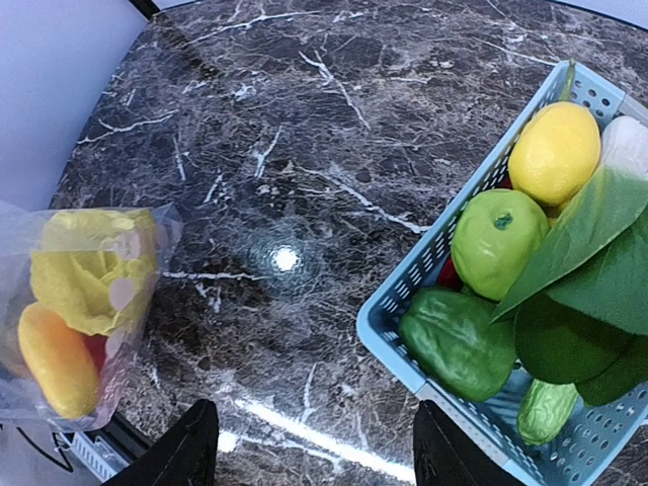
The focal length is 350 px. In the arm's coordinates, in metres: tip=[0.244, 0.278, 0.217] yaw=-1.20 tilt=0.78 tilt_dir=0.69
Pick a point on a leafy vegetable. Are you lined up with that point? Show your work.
Leafy vegetable: pixel (587, 273)
Where the gripper would land if lowered vertically: (389, 367)
Offset right in the image ~ 0.106 m
Offset up in the image ~ 0.043 m
Image right, in the arm's axes = (cos(yaw), sin(yaw)) = (cos(-1.20), sin(-1.20)) = (0.362, -0.932)
Image up, in the arm's axes = (-sin(yaw), cos(yaw)) = (0.932, 0.362)
Move = offset right * image right + offset up * image up = 0.106 * (0.362, -0.932) + 0.043 * (0.932, 0.362) = (0.078, -0.083) m
New position = tip + move = (0.244, 0.278) + (0.078, -0.083) = (0.322, 0.195) m
Length of the move = sqrt(0.078**2 + (-0.083)**2) = 0.114 m
Lined up (within 0.02 m)? 0.114 >= 0.02, so no
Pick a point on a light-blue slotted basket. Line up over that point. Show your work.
Light-blue slotted basket: pixel (377, 339)
Where the gripper would land if lowered vertically: (389, 367)
Offset right in the image ~ 0.001 m
Offset up in the image ~ 0.024 m
Image right, in the arm's axes = (cos(yaw), sin(yaw)) = (cos(-1.20), sin(-1.20)) = (0.362, -0.932)
Image up, in the arm's axes = (-sin(yaw), cos(yaw)) = (0.932, 0.362)
Move = offset right * image right + offset up * image up = 0.001 * (0.362, -0.932) + 0.024 * (0.932, 0.362) = (0.023, 0.008) m
New position = tip + move = (0.244, 0.278) + (0.023, 0.008) = (0.267, 0.286) m
Length of the move = sqrt(0.023**2 + 0.008**2) = 0.024 m
Lined up before moving (within 0.02 m)? 0.024 >= 0.02, so no
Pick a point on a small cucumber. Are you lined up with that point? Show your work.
Small cucumber: pixel (542, 410)
Where the gripper would land if lowered vertically: (389, 367)
Offset right in the image ~ 0.122 m
Offset up in the image ~ -0.040 m
Image right, in the arm's axes = (cos(yaw), sin(yaw)) = (cos(-1.20), sin(-1.20)) = (0.362, -0.932)
Image up, in the arm's axes = (-sin(yaw), cos(yaw)) = (0.932, 0.362)
Move = offset right * image right + offset up * image up = 0.122 * (0.362, -0.932) + (-0.040) * (0.932, 0.362) = (0.007, -0.128) m
New position = tip + move = (0.244, 0.278) + (0.007, -0.128) = (0.251, 0.150) m
Length of the move = sqrt(0.007**2 + (-0.128)**2) = 0.128 m
Lined up (within 0.02 m)? 0.128 >= 0.02, so no
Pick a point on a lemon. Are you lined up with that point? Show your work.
Lemon: pixel (555, 152)
Where the gripper would land if lowered vertically: (389, 367)
Offset right in the image ~ 0.132 m
Offset up in the image ~ 0.131 m
Image right, in the arm's axes = (cos(yaw), sin(yaw)) = (cos(-1.20), sin(-1.20)) = (0.362, -0.932)
Image up, in the arm's axes = (-sin(yaw), cos(yaw)) = (0.932, 0.362)
Move = offset right * image right + offset up * image up = 0.132 * (0.362, -0.932) + 0.131 * (0.932, 0.362) = (0.170, -0.076) m
New position = tip + move = (0.244, 0.278) + (0.170, -0.076) = (0.414, 0.202) m
Length of the move = sqrt(0.170**2 + (-0.076)**2) = 0.186 m
Lined up (within 0.02 m)? 0.186 >= 0.02, so no
